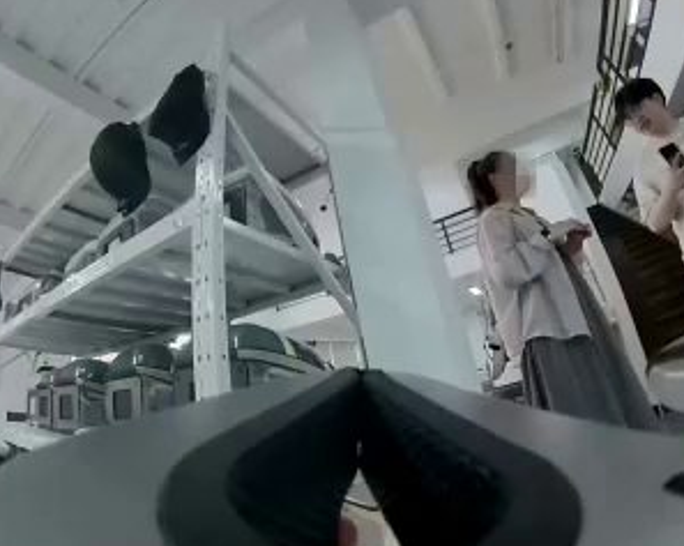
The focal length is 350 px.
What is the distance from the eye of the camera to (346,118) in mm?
1053

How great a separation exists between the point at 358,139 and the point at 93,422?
119.3cm

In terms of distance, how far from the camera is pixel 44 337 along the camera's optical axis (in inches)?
51.74

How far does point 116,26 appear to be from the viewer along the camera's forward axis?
1.381m

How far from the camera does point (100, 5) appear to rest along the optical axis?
4.072ft

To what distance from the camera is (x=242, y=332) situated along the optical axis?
0.749 m

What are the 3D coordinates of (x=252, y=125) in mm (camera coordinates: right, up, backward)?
(-278, 441, -972)

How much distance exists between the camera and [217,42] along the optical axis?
72.8 cm

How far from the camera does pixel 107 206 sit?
1206 millimetres

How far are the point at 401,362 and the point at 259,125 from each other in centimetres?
78.5

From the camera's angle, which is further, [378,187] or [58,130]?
[58,130]

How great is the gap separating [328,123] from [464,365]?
84.8 centimetres

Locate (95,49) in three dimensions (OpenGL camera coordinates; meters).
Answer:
(-1.430, 1.202, -1.471)

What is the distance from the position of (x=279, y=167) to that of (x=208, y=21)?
1120mm

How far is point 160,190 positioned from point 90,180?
261mm

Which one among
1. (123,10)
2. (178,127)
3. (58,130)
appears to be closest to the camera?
(178,127)

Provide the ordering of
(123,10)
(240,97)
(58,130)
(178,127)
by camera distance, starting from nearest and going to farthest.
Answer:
(178,127)
(240,97)
(123,10)
(58,130)

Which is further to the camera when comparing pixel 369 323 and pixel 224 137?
pixel 369 323

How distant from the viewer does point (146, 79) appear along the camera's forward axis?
1761 mm

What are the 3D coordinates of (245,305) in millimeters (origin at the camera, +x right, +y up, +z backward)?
(-358, -125, -1285)

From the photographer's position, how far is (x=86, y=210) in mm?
1199

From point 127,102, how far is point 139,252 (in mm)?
1896

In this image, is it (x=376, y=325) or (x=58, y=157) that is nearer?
(x=376, y=325)
